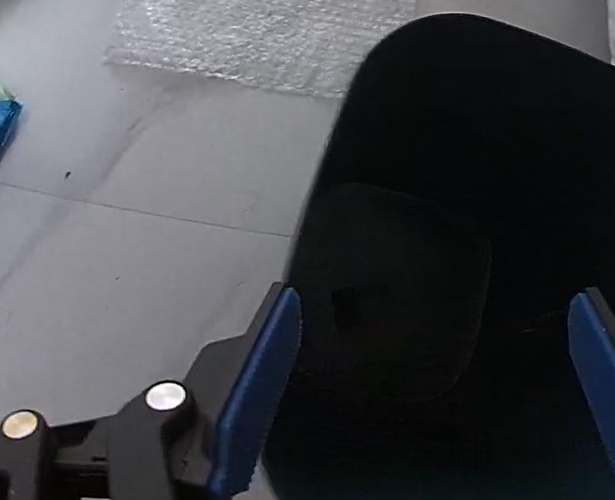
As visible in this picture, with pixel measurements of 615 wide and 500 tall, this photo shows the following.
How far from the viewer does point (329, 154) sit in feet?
0.600

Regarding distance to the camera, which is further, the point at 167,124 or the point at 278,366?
the point at 167,124

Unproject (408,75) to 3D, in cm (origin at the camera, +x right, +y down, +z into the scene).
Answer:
(3.8, -6.8, 19.4)

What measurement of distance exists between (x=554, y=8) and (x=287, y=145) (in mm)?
342

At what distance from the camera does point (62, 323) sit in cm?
43.8

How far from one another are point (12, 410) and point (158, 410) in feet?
1.478

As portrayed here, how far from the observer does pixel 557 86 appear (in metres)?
0.206

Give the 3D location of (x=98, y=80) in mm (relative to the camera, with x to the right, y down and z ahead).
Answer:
(-202, -145, 448)

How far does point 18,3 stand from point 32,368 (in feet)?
1.140

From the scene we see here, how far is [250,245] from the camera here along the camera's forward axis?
0.458 metres

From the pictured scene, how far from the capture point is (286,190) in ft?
1.517

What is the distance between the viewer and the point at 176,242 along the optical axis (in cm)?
45.2

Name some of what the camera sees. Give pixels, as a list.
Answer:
- dark bin [522, 305]

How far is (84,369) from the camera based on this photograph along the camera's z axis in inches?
17.28

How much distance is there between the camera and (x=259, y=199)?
46.0cm

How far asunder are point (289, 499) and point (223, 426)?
0.357 feet

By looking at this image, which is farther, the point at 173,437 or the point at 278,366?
the point at 278,366
